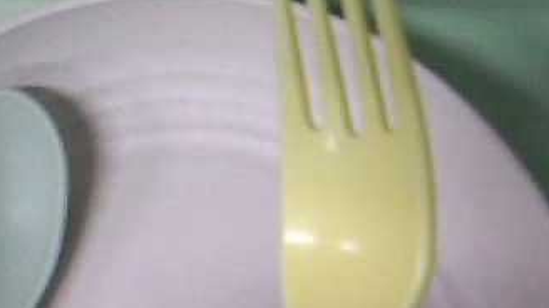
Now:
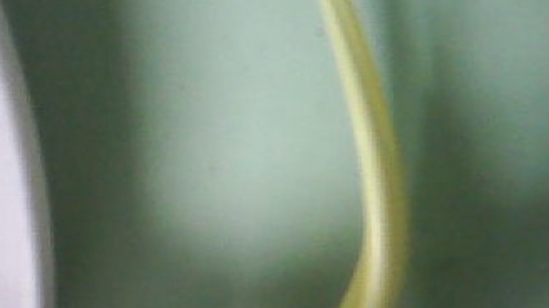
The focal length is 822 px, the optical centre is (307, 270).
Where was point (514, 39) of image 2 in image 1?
out of view
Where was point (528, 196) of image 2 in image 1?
out of view
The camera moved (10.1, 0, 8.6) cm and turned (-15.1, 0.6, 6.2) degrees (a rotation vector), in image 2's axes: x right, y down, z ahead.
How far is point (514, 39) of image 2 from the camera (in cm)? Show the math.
Match in image 1: out of view, so can't triangulate
Depth by eye ~ 11.9 cm
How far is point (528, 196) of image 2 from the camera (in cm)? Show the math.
Match in image 1: out of view, so can't triangulate
Depth by eye ~ 12.4 cm
